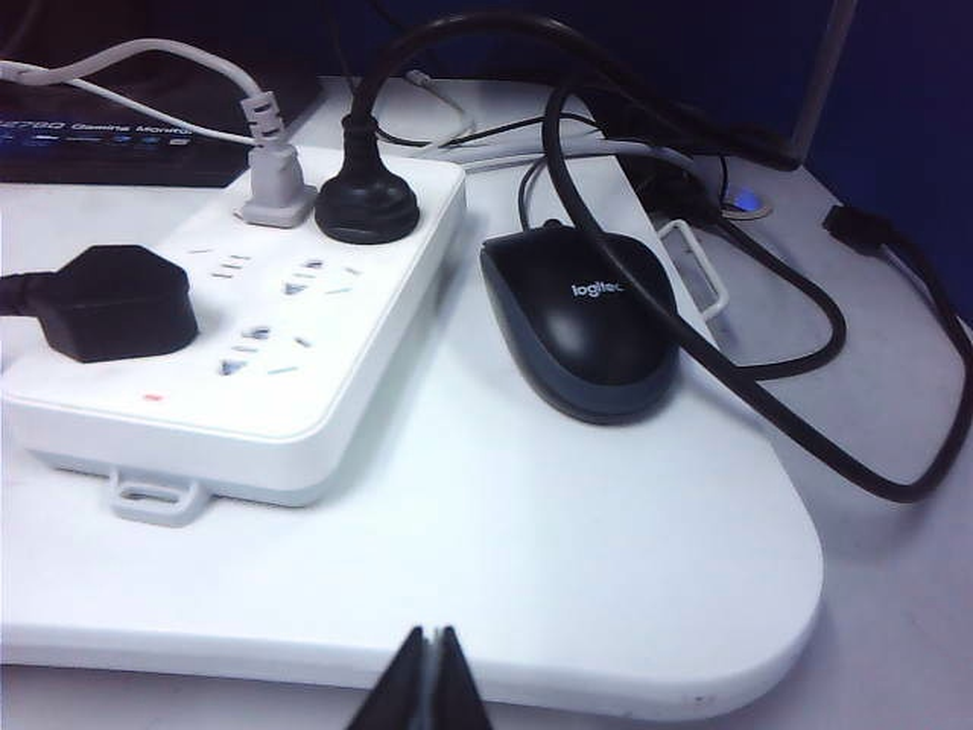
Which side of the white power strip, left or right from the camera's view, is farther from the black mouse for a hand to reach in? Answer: Left.
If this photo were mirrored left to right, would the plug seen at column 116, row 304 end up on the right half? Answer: Yes.
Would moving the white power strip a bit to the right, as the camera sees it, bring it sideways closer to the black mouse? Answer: Yes.
